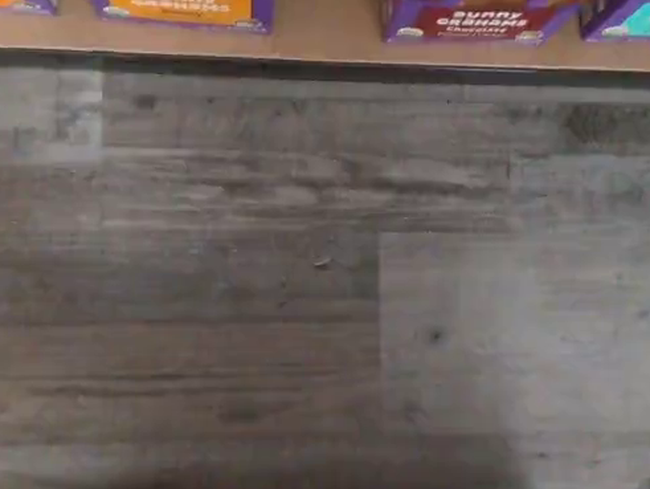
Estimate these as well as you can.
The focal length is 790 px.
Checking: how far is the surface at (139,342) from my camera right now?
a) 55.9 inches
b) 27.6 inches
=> b
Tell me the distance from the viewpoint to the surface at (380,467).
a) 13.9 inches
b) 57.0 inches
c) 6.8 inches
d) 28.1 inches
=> d
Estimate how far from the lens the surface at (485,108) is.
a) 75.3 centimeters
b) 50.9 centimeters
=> a
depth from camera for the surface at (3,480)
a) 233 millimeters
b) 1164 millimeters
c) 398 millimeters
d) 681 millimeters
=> d
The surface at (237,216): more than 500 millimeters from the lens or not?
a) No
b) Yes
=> b
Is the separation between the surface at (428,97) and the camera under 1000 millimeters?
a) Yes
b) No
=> a
